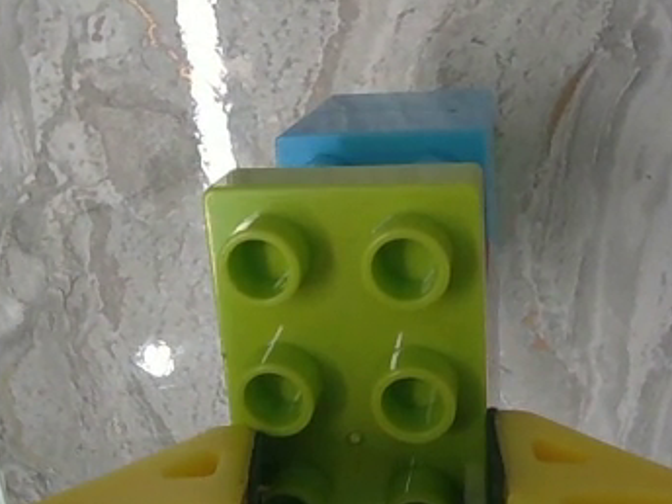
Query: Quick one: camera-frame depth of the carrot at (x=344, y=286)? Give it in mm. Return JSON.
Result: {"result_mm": 86}
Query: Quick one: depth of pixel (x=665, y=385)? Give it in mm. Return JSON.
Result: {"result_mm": 197}
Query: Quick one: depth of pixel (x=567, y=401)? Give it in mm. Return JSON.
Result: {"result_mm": 204}
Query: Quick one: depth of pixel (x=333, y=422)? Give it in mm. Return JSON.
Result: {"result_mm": 92}
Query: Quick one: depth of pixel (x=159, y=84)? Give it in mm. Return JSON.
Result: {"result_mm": 196}
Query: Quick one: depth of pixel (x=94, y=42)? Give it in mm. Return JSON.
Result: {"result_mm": 195}
